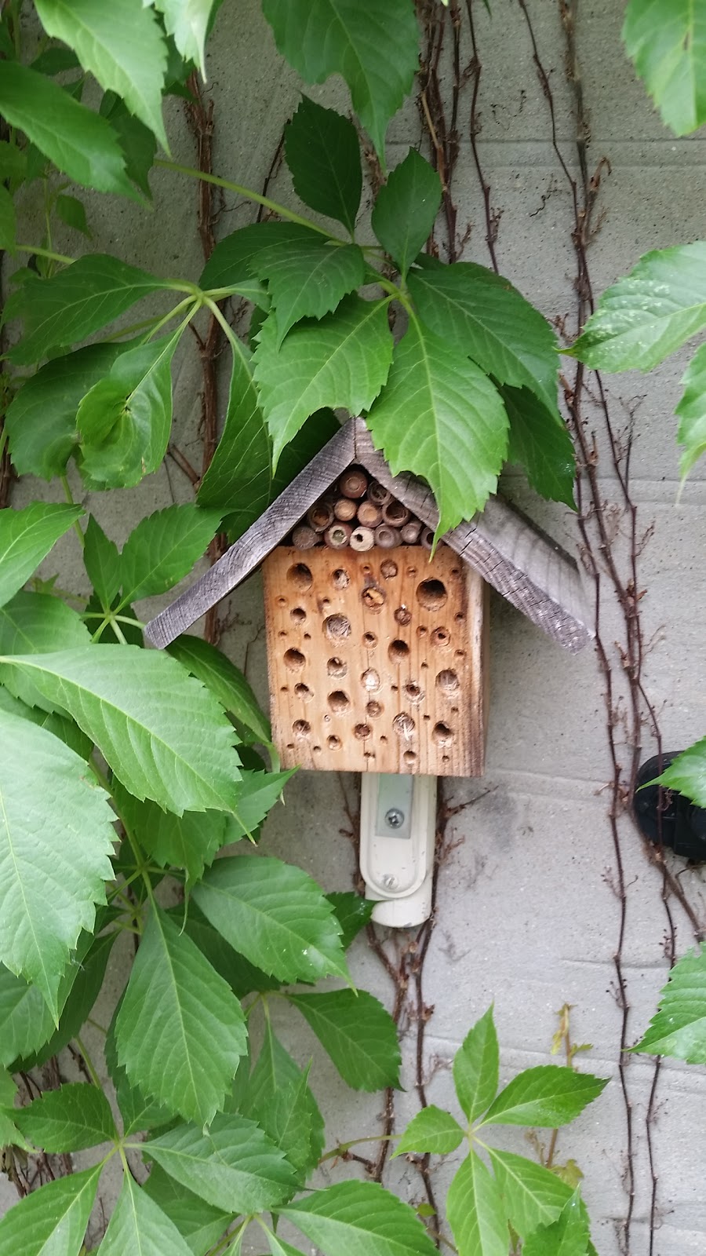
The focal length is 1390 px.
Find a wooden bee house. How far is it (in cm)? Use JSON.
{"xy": [384, 615], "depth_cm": 57.0}
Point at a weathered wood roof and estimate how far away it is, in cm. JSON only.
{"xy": [474, 543], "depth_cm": 53.8}
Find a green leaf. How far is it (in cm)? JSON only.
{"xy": [441, 424], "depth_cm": 53.5}
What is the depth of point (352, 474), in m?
0.556
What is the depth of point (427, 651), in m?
0.569
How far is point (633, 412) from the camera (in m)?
0.658
